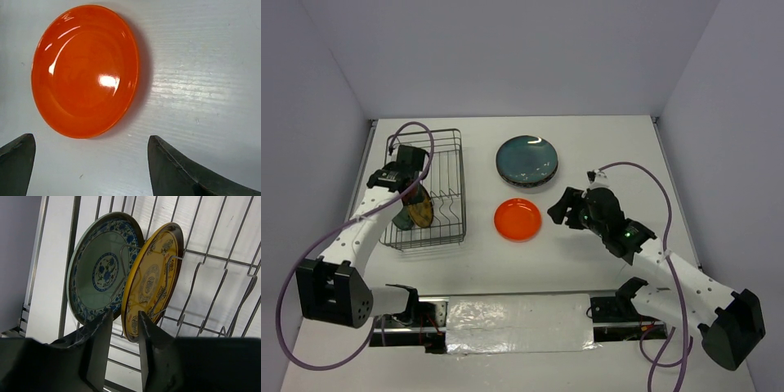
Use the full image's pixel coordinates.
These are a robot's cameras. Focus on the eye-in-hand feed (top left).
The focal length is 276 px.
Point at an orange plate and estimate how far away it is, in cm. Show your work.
Pixel: (85, 71)
Edges: (85, 5), (85, 138)
Apparent size = 138 - 5 = 133 px
Real size: about 14.9 cm
Distance = focal length * real size / apparent size = 276 * 14.9 / 133 = 30.9 cm
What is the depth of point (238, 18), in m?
0.239
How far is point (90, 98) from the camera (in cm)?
31.3
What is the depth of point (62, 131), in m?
0.324
